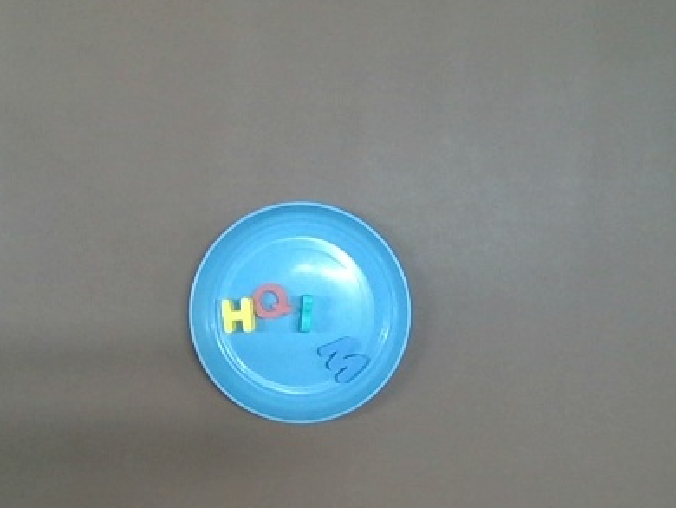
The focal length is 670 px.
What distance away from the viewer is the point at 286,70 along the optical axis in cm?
62.4

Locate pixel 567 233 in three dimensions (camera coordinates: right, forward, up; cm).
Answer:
(20.6, 62.5, 1.7)

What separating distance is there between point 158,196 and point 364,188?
190mm

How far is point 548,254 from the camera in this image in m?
0.624

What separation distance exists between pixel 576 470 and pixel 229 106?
46.2cm

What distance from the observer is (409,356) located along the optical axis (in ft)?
2.028

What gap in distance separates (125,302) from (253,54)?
0.257 m

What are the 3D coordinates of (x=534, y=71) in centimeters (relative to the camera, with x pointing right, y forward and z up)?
(17.4, 62.9, 16.1)

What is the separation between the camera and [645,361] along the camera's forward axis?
0.622 meters

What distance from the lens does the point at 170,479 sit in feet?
2.002

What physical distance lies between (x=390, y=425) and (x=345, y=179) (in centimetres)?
23.0

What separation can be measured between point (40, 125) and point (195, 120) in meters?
0.146

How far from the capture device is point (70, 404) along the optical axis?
61.0 centimetres

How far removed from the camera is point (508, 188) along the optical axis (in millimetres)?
625

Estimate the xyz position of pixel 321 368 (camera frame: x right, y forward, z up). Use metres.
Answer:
(-0.016, 0.612, -0.106)

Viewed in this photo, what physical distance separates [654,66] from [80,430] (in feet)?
2.036

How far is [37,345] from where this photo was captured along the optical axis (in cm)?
61.1

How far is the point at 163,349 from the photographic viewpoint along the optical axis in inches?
24.16
